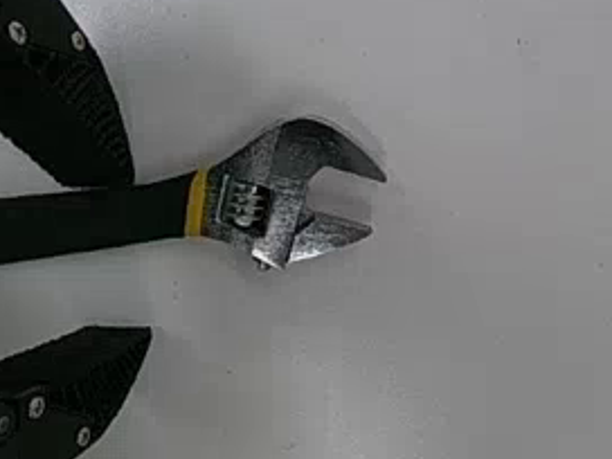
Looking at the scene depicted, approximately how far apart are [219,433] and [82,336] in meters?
0.064

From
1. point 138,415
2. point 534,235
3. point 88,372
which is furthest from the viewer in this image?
point 138,415

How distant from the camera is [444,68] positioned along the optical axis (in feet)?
0.518

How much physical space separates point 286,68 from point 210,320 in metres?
0.094

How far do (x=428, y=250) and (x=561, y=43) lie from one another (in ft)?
0.259

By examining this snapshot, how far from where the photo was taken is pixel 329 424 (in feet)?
0.613

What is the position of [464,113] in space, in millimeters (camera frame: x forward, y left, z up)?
(160, -52, 38)

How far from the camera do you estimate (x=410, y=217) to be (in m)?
0.169

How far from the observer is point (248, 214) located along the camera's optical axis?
0.158 meters

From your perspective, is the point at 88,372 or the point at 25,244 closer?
the point at 88,372

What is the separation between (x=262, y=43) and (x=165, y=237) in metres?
0.072

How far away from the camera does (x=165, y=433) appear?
192 millimetres

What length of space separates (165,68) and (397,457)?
167mm

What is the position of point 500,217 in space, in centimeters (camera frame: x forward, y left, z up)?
(16.6, -6.7, 0.4)

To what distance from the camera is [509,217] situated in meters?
0.166

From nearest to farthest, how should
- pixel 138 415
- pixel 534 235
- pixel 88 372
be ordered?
1. pixel 88 372
2. pixel 534 235
3. pixel 138 415

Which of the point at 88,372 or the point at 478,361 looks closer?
the point at 88,372

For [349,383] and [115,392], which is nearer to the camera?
[115,392]

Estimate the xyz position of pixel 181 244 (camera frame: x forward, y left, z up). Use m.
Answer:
(0.176, 0.045, -0.005)

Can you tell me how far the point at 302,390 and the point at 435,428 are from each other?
0.174 ft

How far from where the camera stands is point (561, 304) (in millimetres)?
171

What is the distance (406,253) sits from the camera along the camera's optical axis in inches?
6.74

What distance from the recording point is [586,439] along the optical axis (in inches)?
7.13
